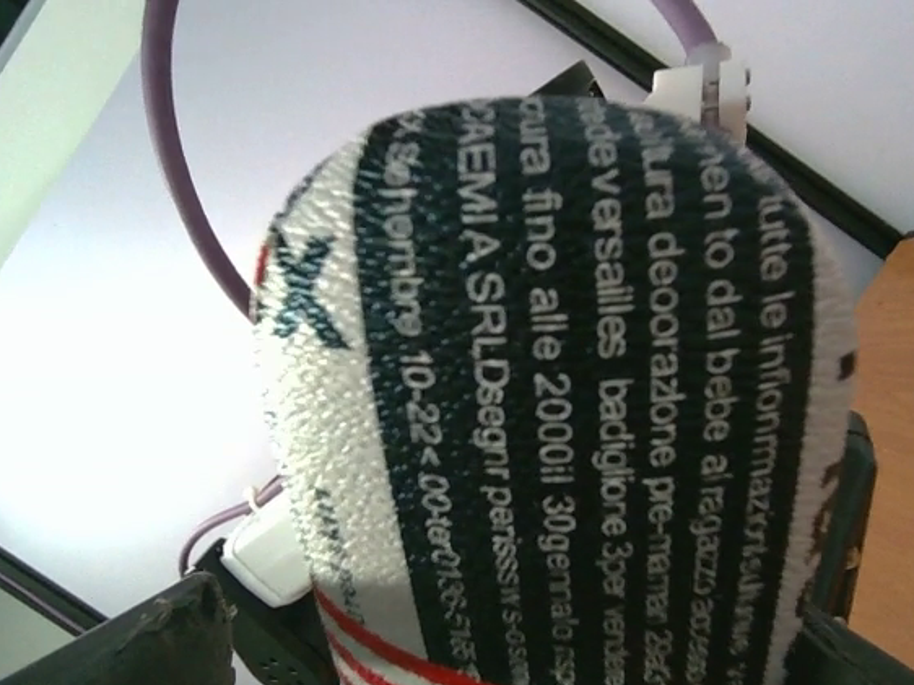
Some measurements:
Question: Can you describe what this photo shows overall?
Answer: A rounded, textured fabric item printed with lines of text in light letters on a dark background fills the middle of the view, with white and red areas at its edges. Behind it are a pale, shiny surface, purple cables and white connectors, and there is a patch of orange-brown surface at the right. Dark gripper parts show at the bottom corners.

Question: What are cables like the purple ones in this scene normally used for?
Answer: They are normally used to carry electrical power or data between devices.

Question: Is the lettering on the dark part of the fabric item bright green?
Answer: No, it's whitish or light grey.

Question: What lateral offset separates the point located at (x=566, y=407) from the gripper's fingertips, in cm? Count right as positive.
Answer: +0.6

